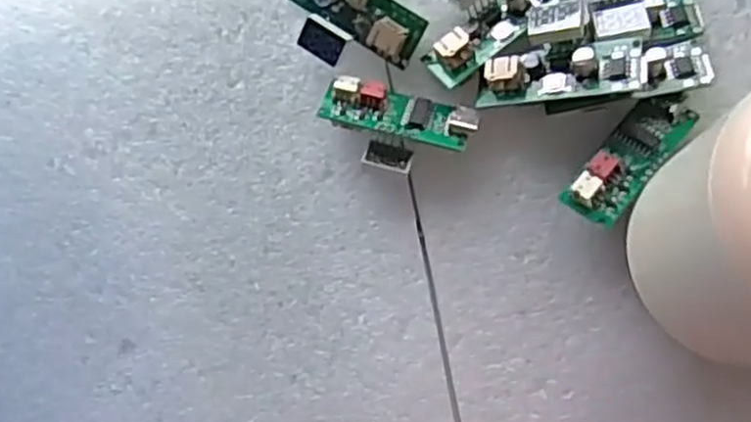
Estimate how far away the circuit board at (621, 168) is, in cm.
17.7
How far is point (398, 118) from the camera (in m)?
0.183
